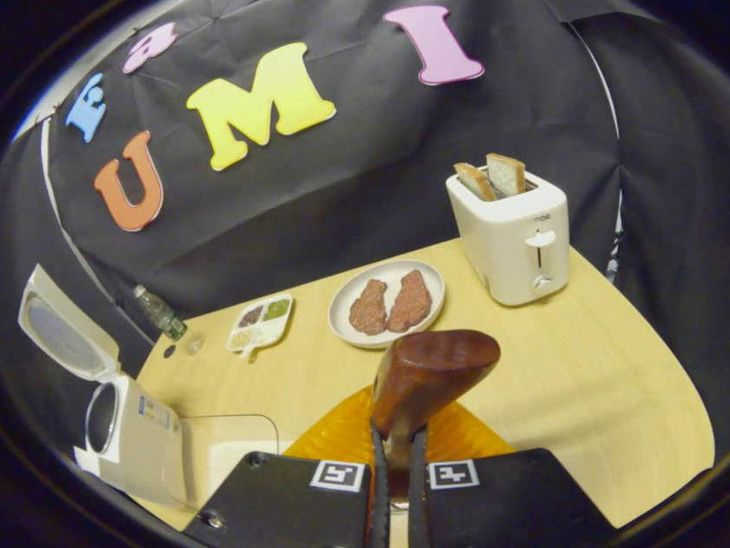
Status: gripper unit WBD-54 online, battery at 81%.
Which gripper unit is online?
WBD-54

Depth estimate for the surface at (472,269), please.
Roughly 18.1 in from the viewpoint.

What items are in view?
Toaster, plate of meat, divided tray, bottle, open white appliance, colourful letters

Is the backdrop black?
Yes, it is black.

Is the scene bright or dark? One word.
Bright

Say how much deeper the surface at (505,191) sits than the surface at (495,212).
About 2.7 in further away.

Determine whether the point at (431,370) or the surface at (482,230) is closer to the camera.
The nearer one is the point at (431,370).

